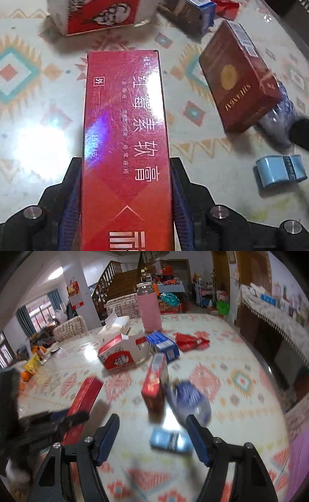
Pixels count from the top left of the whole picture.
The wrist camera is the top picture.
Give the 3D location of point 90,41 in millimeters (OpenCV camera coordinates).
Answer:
(-58, -76, 211)

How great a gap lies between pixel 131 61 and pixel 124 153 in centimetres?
5.1

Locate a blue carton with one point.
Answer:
[187, 2]

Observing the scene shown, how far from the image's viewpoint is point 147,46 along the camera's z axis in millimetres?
236

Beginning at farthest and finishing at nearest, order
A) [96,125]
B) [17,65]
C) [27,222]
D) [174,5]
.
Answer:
[174,5] > [17,65] > [96,125] > [27,222]

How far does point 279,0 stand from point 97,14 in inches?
66.70

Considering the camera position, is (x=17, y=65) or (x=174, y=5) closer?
(x=17, y=65)

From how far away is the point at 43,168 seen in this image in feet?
0.469

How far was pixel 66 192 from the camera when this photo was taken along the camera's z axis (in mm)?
90

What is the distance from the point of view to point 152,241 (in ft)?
0.313

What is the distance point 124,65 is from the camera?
0.128m

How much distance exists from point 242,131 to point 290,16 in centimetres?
179.4

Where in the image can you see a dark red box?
(240, 84)

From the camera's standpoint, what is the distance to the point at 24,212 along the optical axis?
0.243ft

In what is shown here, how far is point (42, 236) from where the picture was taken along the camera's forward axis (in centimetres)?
6.8

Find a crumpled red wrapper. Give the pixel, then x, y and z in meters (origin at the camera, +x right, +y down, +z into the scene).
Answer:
(222, 2), at (0.103, -0.175, 0.323)

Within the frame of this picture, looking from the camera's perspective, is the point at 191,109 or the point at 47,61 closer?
the point at 47,61

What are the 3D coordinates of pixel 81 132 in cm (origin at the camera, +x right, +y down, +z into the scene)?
(-4.9, 0.5, 16.5)

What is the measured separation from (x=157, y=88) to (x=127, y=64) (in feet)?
0.071

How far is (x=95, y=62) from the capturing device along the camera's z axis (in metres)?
0.128
